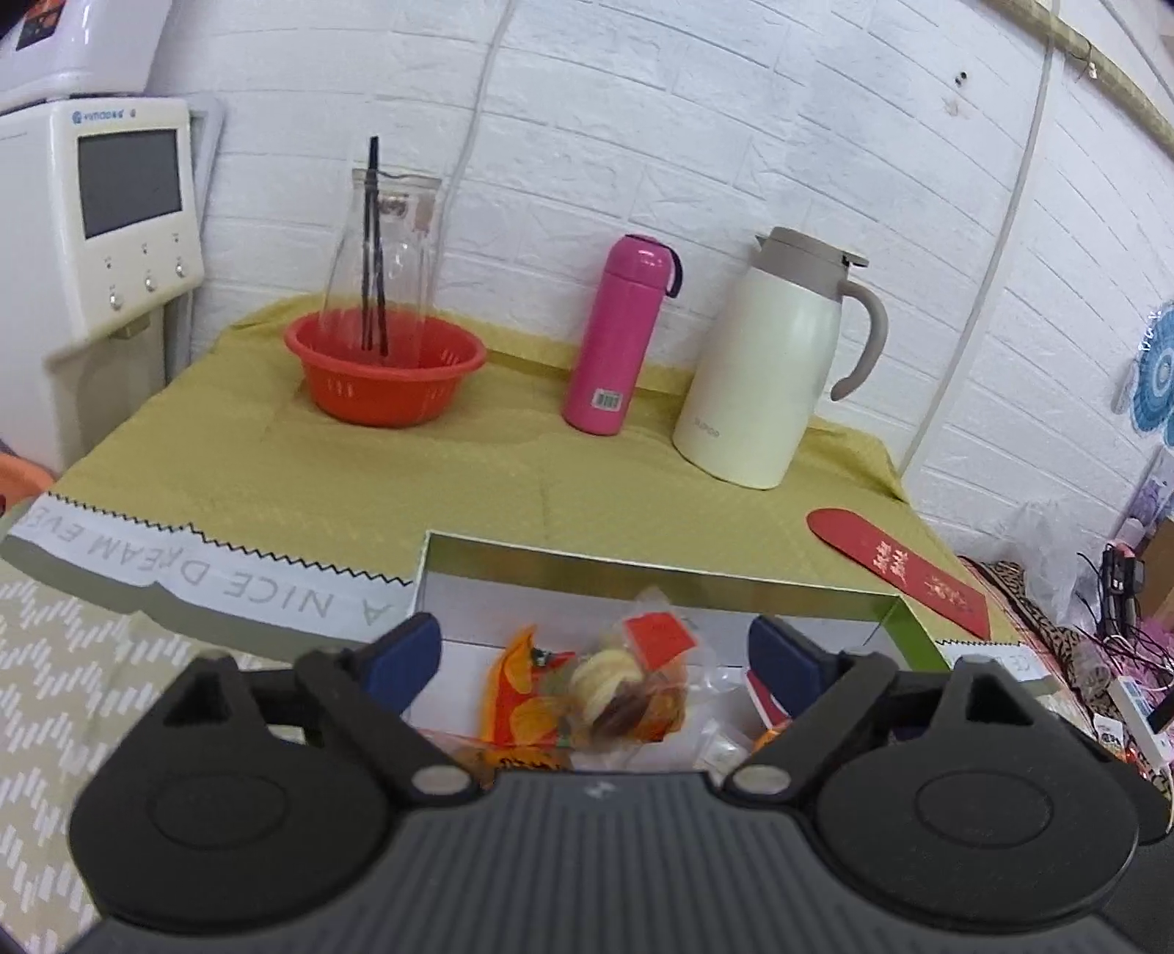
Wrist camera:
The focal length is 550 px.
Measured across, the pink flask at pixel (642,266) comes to 0.062m.
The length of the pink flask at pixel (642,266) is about 0.203m.
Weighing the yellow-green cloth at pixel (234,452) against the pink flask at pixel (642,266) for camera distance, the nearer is the yellow-green cloth.
